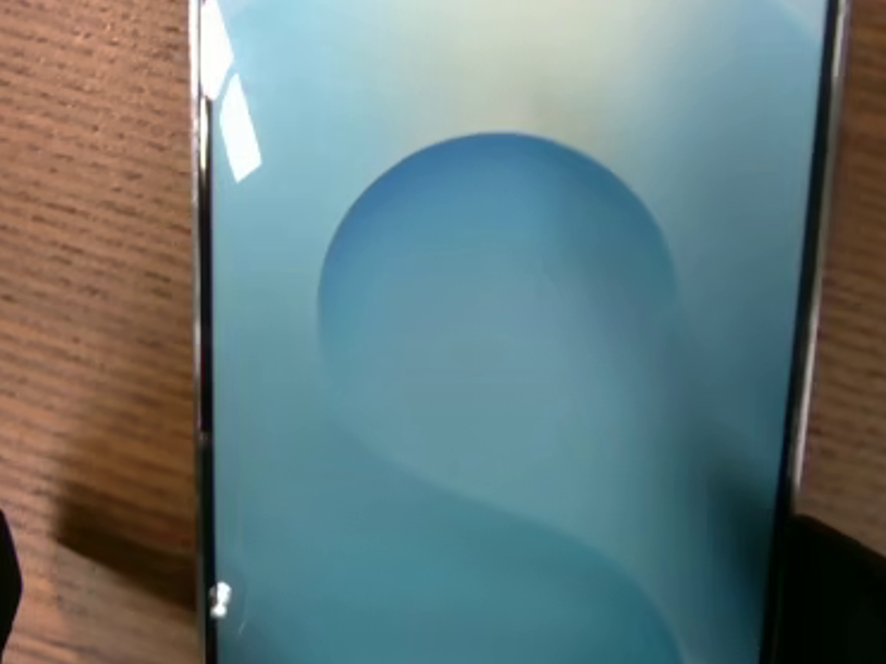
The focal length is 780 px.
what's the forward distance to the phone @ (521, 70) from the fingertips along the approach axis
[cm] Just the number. 1.6
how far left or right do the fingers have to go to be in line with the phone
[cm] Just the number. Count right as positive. +1.4
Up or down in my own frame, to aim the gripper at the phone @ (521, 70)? up
